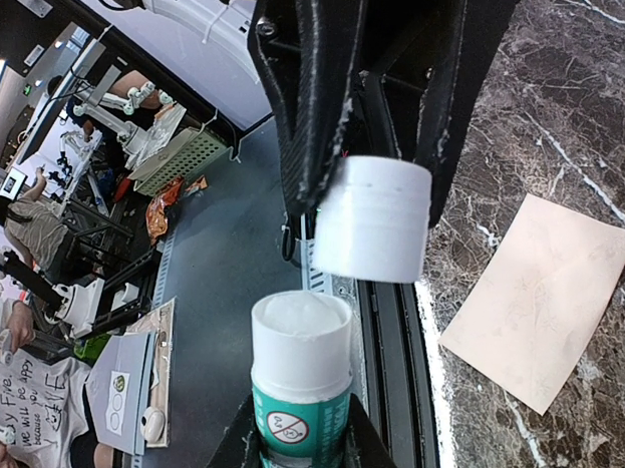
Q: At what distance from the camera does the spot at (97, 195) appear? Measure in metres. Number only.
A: 2.878
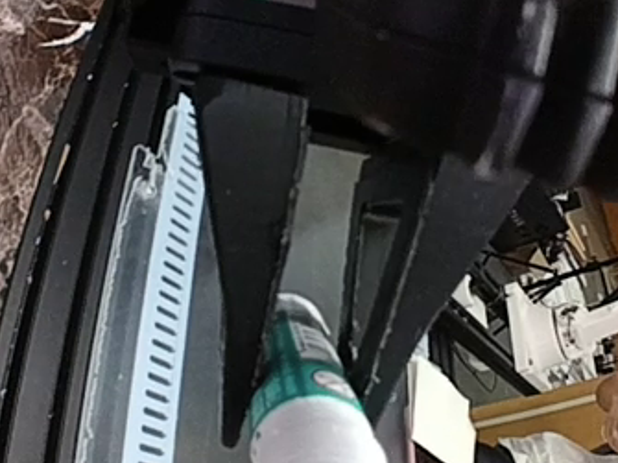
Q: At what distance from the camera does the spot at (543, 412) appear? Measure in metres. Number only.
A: 2.053
